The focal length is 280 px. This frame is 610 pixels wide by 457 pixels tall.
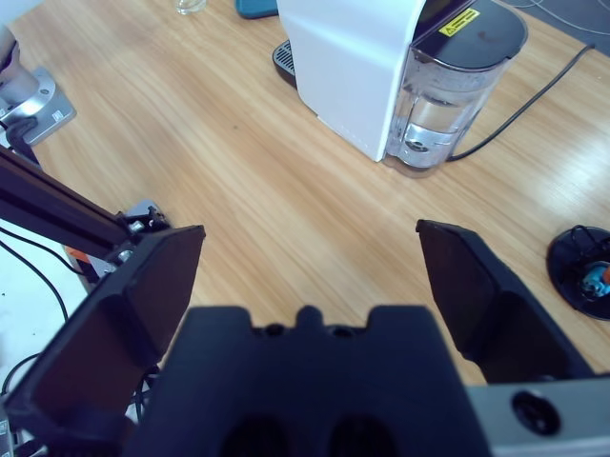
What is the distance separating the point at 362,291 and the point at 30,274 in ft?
1.507

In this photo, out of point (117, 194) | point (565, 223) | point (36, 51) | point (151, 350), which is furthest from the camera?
point (36, 51)

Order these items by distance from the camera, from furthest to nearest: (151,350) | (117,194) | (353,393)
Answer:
(117,194) > (151,350) > (353,393)

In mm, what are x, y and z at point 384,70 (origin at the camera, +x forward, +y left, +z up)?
(274, -70, 166)

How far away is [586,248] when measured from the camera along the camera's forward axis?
1.058 ft

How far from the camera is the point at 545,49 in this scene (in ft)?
1.465

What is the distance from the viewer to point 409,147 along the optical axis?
34.2cm

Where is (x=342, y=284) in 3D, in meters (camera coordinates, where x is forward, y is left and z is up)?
(0.343, -0.037, -0.052)

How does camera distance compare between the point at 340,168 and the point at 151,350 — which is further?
the point at 340,168

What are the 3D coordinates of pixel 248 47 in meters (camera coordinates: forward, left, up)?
(0.511, 0.116, 0.353)

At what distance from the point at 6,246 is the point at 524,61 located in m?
0.840

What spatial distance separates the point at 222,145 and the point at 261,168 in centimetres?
7.9

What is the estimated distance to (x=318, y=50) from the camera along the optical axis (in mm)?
333

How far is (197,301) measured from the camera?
0.351 meters

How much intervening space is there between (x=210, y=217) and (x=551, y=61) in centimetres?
58.3

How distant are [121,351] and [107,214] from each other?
318mm

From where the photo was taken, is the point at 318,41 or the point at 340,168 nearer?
the point at 318,41

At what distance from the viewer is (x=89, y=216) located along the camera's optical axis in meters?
0.286

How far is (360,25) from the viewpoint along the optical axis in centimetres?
26.6

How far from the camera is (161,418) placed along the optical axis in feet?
0.138

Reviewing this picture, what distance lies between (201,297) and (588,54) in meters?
0.702

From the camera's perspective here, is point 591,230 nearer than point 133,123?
Yes

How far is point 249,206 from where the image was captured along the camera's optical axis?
0.392 metres
